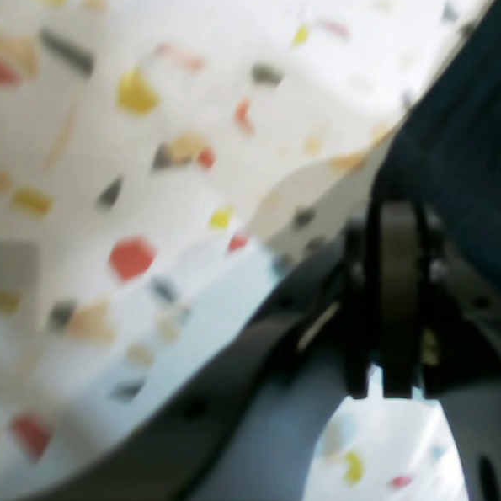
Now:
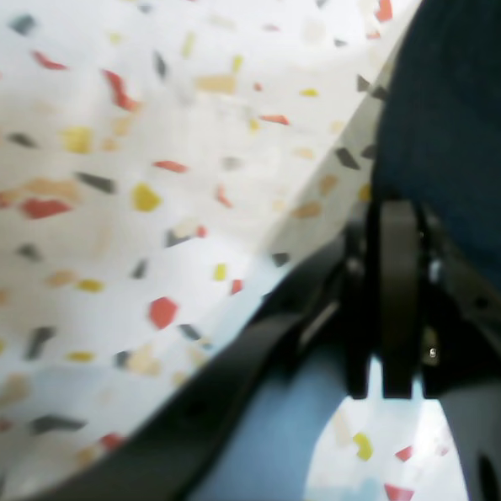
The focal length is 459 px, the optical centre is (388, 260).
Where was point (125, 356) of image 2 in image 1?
[69, 311]
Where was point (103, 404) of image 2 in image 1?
[27, 370]
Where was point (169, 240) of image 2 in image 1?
[159, 160]
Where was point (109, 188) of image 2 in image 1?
[86, 65]
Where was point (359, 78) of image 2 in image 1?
[448, 4]
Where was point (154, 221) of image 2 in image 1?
[144, 129]
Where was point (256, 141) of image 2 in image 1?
[301, 48]
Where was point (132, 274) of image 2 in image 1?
[101, 198]
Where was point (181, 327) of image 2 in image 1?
[153, 284]
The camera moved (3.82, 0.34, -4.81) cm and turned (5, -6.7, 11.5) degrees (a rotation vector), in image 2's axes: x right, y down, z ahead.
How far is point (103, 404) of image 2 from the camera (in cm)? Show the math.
In image 1: (27, 370)
Lens distortion: small
Corrected for the turn = (27, 370) rotated by (-5, 6.7, -11.5) degrees = (128, 465)
Disparity in y = 465 - 404 = 61 px
Pixels from centre = 465 - 260 = 205 px
Depth = (focal length × move down - pixels from centre × move ahead) / disparity = (459 × 0.34 - 205 × (-4.81)) / 61 = (156.06 - (-986.05)) / 61 = 1142.11 / 61 = 18.7 cm
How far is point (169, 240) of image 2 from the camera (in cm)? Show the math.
In image 1: (159, 160)
Lens distortion: small
Corrected for the turn = (159, 160) rotated by (-5, 6.7, -11.5) degrees = (214, 244)
Disparity in x = 214 - 169 = 45 px
Pixels from centre = 214 - 388 = -174 px
Depth = (focal length × move right - pixels from centre × move ahead) / disparity = (459 × 3.82 - (-174) × (-4.81)) / 45 = (1753.38 - 836.94) / 45 = 916.44 / 45 = 20.4 cm
